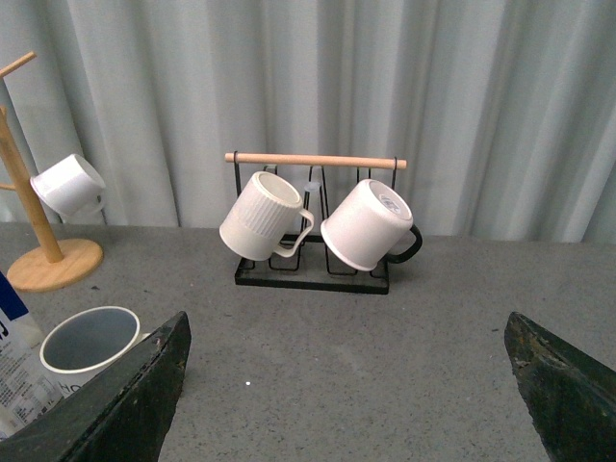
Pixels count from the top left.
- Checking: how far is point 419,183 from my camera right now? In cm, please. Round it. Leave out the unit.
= 69
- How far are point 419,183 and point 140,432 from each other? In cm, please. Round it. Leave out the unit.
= 67
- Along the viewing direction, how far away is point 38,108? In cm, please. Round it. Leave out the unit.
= 60
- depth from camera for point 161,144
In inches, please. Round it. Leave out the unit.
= 26
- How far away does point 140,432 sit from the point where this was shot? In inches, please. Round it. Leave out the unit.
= 3
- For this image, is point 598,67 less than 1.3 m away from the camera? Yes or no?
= Yes.
